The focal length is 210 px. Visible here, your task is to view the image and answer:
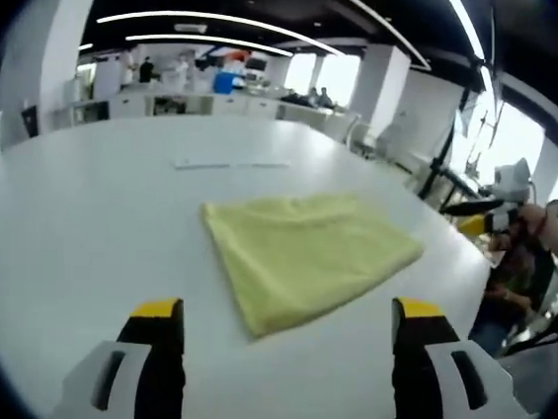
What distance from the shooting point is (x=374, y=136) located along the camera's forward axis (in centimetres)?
387.5

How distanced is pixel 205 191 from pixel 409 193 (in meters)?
0.654

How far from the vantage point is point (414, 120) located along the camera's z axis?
12.157ft

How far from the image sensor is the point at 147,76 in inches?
162.46

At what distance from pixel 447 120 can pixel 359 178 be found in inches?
175.47

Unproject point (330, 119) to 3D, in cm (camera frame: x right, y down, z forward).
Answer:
(62.4, -111.7, 236.7)

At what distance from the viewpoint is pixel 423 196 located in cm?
81.0

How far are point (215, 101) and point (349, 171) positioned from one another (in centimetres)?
189.2

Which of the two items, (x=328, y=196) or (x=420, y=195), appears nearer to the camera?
(x=328, y=196)

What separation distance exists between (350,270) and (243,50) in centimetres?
750.4

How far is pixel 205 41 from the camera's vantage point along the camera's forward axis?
4734 mm

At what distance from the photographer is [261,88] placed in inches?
189.53

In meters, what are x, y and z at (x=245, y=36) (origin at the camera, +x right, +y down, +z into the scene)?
(-1.155, -5.660, 5.054)

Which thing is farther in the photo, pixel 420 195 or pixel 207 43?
pixel 207 43

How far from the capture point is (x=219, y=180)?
1.335ft

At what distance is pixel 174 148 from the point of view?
1.626ft

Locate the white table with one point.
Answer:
(71, 208)

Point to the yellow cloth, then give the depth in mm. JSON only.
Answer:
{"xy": [303, 255], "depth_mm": 279}

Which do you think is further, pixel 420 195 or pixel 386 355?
pixel 420 195
